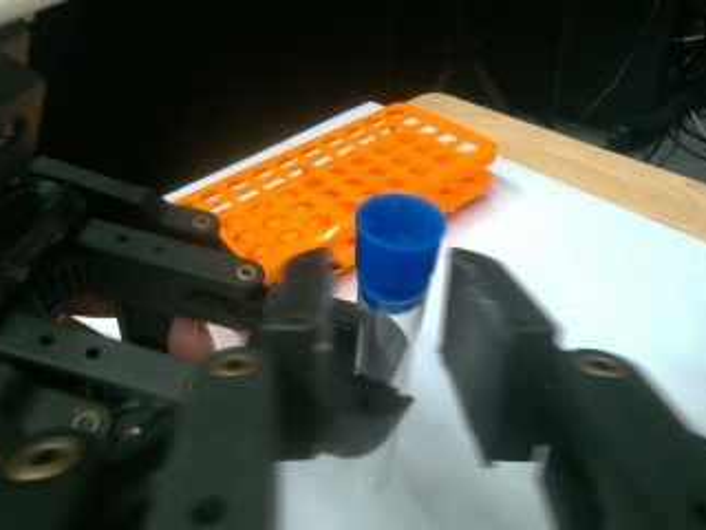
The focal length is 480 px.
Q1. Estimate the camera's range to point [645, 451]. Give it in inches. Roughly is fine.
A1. Close to 3 inches.

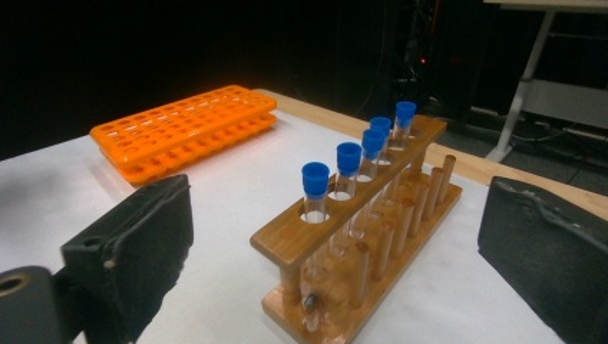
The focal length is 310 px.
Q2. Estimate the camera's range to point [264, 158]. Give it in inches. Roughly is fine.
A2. Close to 17 inches.

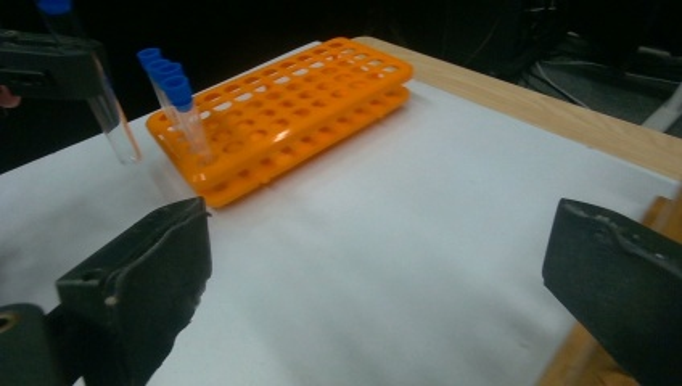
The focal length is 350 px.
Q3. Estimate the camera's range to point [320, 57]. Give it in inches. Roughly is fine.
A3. Close to 15 inches.

